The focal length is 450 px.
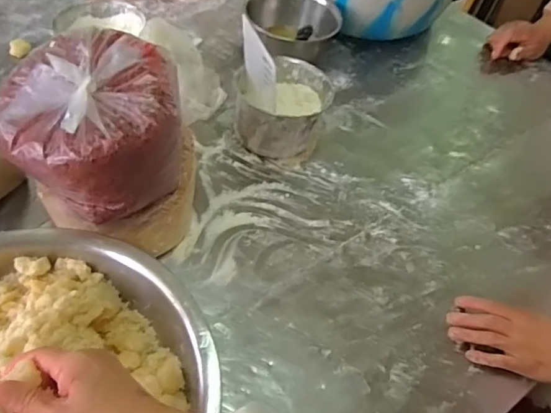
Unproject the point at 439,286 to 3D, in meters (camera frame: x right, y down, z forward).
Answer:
(0.223, 0.115, 0.652)

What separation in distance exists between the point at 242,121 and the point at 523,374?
1.718ft

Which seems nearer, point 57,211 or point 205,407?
point 205,407

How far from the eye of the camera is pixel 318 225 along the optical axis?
69.2cm

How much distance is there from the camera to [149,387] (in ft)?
1.369

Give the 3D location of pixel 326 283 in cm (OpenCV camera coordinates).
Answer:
(6.7, 11.0, 63.0)

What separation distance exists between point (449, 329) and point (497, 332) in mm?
53

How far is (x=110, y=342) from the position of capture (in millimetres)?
489

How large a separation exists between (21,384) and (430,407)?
0.445 metres

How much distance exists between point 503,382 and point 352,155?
16.23 inches

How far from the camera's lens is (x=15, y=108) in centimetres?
49.1

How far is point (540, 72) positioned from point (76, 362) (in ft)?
3.464

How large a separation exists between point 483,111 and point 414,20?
233 mm

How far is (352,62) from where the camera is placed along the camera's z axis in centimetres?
98.7

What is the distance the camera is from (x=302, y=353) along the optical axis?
0.555 meters

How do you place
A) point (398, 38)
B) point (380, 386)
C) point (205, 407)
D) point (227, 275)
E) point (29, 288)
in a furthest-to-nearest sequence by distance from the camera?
point (398, 38), point (227, 275), point (380, 386), point (29, 288), point (205, 407)

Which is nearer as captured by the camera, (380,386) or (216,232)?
(380,386)

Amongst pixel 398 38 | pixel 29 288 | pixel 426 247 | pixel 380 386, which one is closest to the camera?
pixel 29 288

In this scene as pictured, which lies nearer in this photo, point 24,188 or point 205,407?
point 205,407

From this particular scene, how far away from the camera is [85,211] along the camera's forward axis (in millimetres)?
533

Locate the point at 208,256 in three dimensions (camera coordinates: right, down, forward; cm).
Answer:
(-9.6, 7.2, 62.3)

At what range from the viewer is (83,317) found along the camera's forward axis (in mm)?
456

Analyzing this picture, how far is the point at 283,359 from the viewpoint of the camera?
0.546 m
